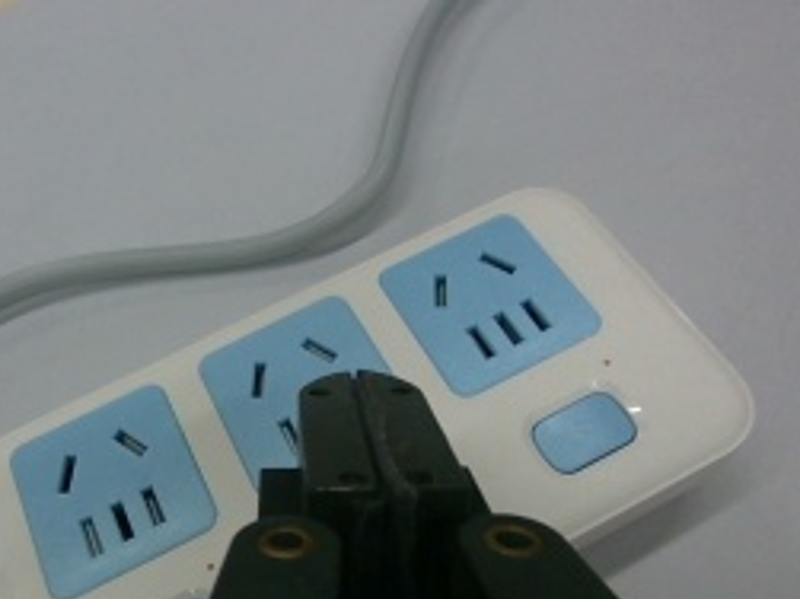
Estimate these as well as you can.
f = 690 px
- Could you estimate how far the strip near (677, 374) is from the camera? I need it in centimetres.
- 13.2 cm
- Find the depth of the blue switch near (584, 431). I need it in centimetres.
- 12.8 cm
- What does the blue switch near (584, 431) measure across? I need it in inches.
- 0.4 in
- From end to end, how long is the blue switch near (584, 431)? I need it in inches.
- 0.7 in
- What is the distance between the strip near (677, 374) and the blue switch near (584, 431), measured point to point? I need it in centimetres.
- 2.2 cm
